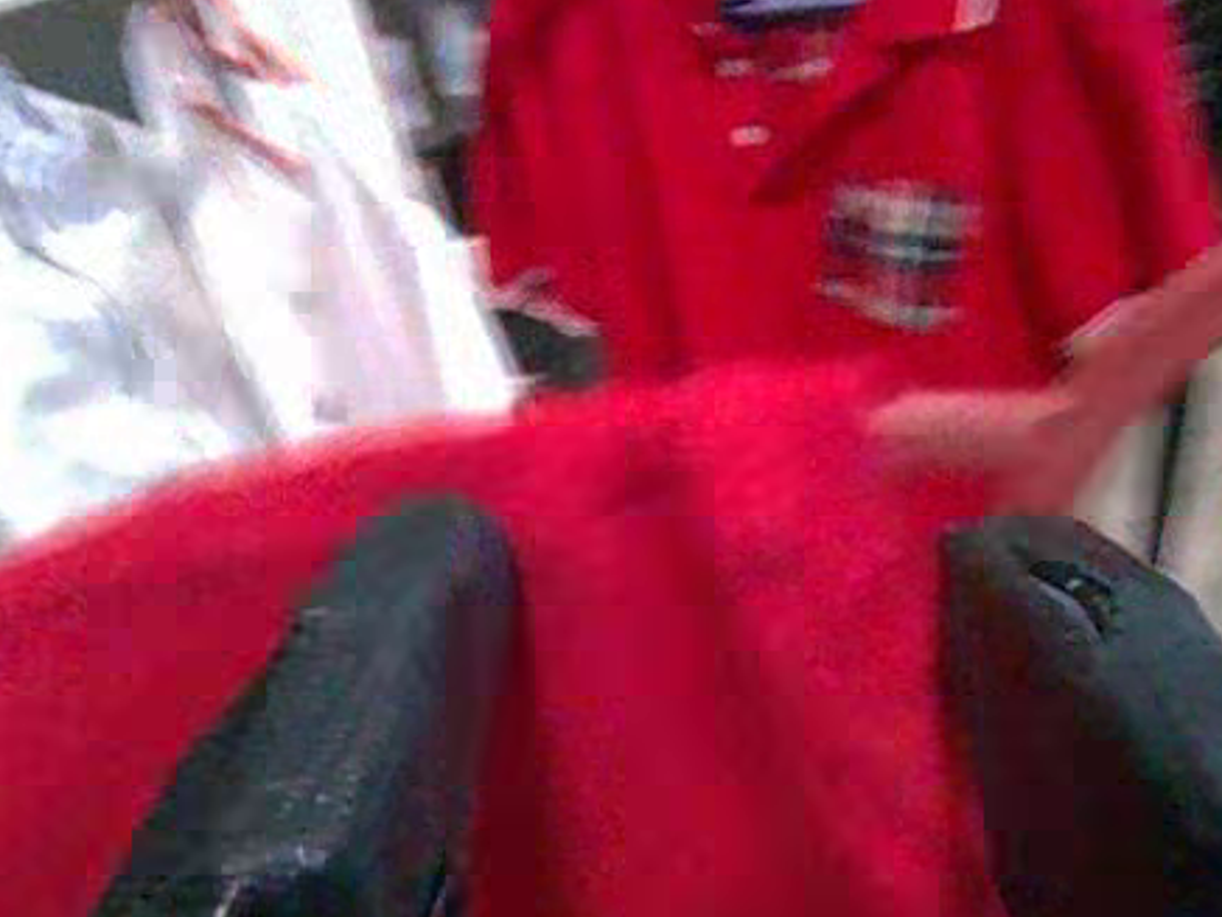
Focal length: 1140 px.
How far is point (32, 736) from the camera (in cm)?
11.4
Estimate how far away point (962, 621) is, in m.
0.089
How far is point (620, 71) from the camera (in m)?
0.664
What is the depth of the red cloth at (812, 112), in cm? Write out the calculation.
True size ≈ 40.5 cm
Opposite edges: (486, 112), (1189, 112)
Apparent size = 1189 − 486 = 703 px
Depth = focal length × true size / apparent size = 1140 × 40.5 / 703 = 65.7 cm
